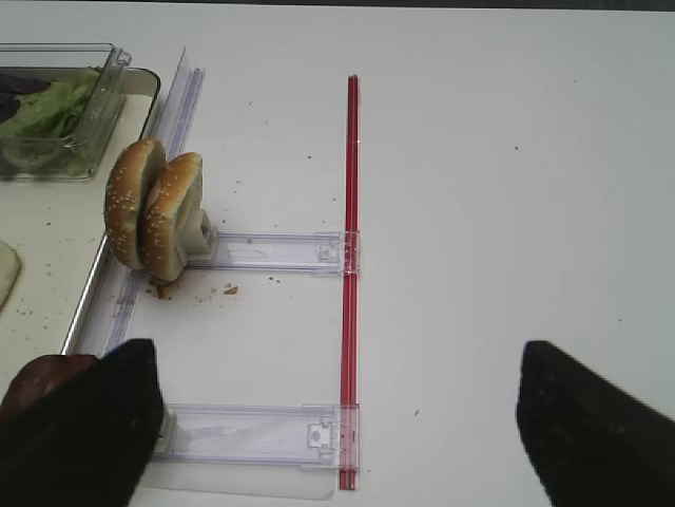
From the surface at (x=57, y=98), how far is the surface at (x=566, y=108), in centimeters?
Just about 48.8cm.

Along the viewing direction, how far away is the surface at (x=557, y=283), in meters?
About 0.394m from the camera.

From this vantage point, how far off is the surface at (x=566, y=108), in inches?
It's roughly 20.3in from the lens.

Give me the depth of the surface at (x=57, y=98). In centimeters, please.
Estimated at 47.9cm.

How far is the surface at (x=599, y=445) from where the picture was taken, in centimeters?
That's 8.6cm.

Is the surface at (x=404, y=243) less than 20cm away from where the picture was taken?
No.

